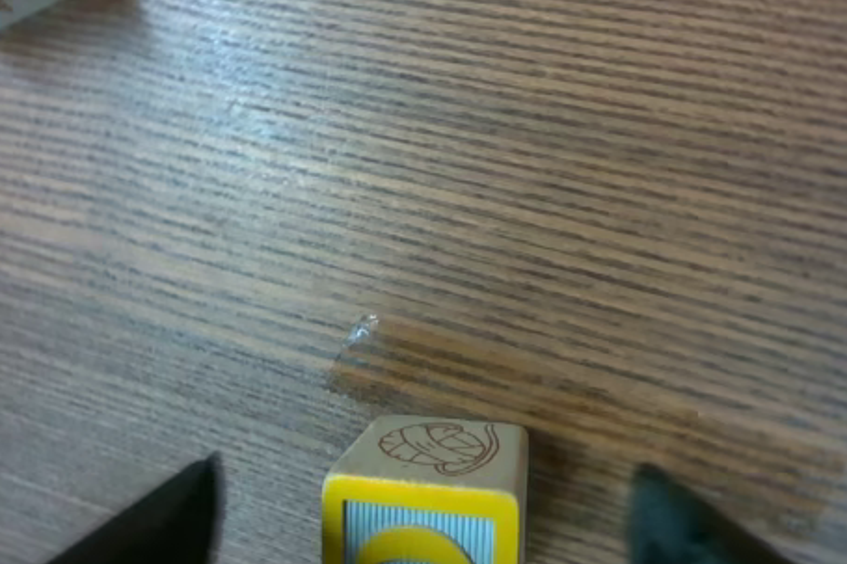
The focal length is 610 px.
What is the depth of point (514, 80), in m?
0.11
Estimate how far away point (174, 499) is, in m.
0.08
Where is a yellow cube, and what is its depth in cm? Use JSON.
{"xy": [423, 486], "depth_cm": 8.7}
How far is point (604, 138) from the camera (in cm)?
10.6
